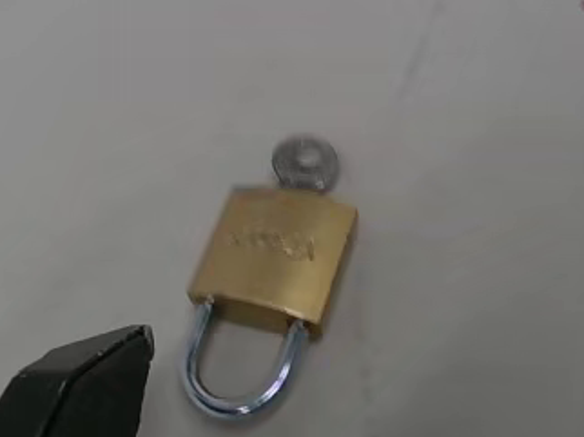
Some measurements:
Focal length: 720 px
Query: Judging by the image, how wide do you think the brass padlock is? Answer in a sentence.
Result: The physical width of the brass padlock comes out to 2.3 cm.
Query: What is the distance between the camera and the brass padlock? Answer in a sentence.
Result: Measured from the camera, the brass padlock is 11.8 cm away.
